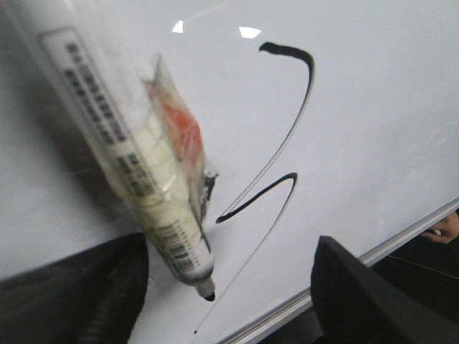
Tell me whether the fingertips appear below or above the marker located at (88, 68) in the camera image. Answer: below
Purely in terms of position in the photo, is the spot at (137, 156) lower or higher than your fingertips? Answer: higher
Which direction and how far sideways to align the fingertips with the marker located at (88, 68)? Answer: 3.0 centimetres to the left
